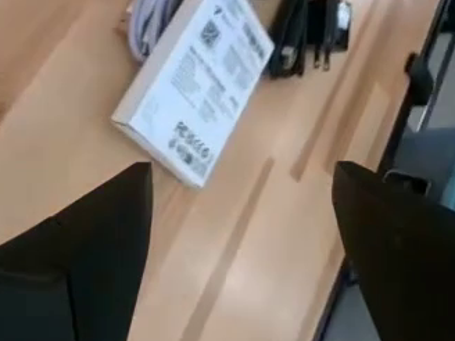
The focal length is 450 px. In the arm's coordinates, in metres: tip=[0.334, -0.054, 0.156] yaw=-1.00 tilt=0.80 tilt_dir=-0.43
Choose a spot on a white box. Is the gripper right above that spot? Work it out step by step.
White box: pixel (178, 112)
Going straight down, the gripper lands at: (21, 152)
Gap right in the picture ≈ 0.076 m
Gap up in the picture ≈ 0.022 m
Picture right, in the arm's axes = (cos(yaw), sin(yaw)) = (cos(-1.00), sin(-1.00)) = (0.540, -0.841)
Picture up, in the arm's axes = (-sin(yaw), cos(yaw)) = (0.841, 0.540)
Move = gap right × picture right + gap up × picture up = 0.076 × (0.540, -0.841) + 0.022 × (0.841, 0.540) = (0.060, -0.052) m
Target = tip + move = (0.334, -0.054) + (0.060, -0.052) = (0.394, -0.106) m
Distance to move = √(0.060² + (-0.052)²) = 0.079 m
Lined up (within 0.02 m)? 0.079 ≥ 0.02, so no
